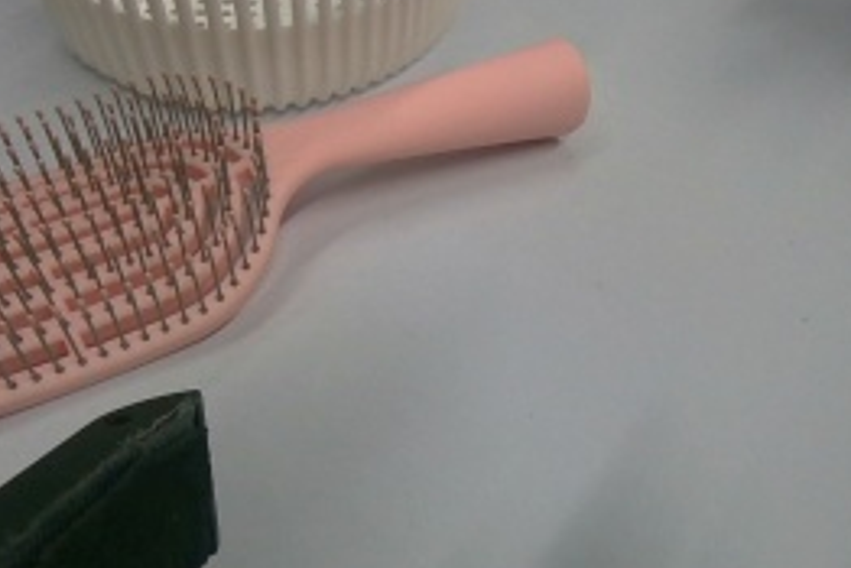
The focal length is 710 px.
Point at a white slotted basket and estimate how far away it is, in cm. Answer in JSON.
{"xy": [300, 40], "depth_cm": 21.1}
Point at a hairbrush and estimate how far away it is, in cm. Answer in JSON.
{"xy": [37, 248], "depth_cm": 17.4}
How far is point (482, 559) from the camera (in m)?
0.16
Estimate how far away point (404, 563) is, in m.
0.15
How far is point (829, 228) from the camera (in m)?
0.24
